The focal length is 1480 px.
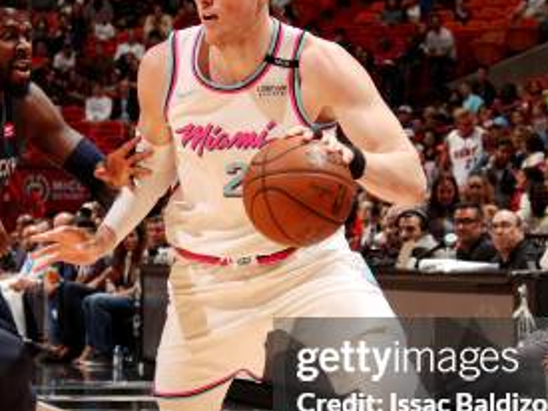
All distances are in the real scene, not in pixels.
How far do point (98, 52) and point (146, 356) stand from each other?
10367 millimetres

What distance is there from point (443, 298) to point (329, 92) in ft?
12.8

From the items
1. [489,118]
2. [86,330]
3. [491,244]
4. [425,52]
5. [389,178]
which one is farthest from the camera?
[425,52]

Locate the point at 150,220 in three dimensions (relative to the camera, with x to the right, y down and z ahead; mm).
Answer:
(-1148, 138, 13750)

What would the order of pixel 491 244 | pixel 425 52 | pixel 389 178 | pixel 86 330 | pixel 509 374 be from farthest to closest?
pixel 425 52 → pixel 86 330 → pixel 491 244 → pixel 509 374 → pixel 389 178

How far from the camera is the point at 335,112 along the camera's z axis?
440cm

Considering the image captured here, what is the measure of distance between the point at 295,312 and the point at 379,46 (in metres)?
17.5

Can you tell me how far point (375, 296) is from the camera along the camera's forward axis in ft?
14.6

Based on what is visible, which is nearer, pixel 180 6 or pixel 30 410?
pixel 30 410

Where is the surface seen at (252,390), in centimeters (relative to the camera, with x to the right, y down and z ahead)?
(-14, 122, 982)

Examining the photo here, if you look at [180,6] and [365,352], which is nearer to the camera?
[365,352]

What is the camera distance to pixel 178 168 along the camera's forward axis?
15.1 feet

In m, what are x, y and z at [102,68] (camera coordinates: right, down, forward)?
(-2.45, -1.96, 21.16)

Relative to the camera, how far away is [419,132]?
17.8m

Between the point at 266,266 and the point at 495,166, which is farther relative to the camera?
the point at 495,166

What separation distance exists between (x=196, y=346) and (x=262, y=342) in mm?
197

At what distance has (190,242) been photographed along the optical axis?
451cm

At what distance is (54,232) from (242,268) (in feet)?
2.04

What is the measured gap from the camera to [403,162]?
13.6ft

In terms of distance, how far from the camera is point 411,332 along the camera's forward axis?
8.15 meters

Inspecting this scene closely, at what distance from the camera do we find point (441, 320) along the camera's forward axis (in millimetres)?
8085

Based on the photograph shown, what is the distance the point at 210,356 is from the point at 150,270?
24.7 feet

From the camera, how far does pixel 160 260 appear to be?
474 inches
